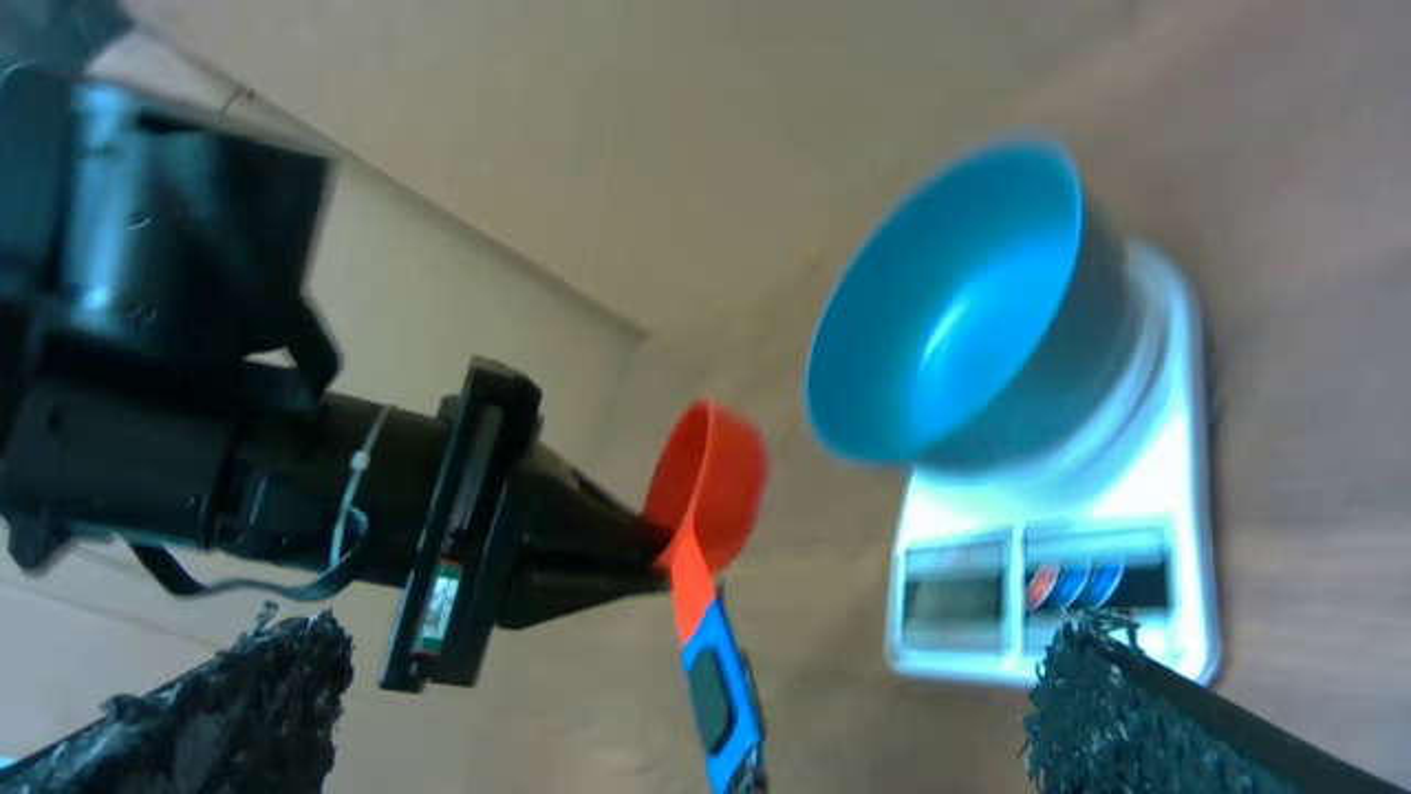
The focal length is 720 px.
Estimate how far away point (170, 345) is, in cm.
17.9
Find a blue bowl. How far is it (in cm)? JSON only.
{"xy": [973, 334], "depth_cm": 39.0}
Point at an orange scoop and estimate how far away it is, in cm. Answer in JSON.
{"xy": [708, 481], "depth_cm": 22.3}
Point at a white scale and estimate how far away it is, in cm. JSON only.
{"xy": [1046, 537], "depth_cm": 31.5}
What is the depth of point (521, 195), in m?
0.869
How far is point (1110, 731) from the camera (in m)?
0.080
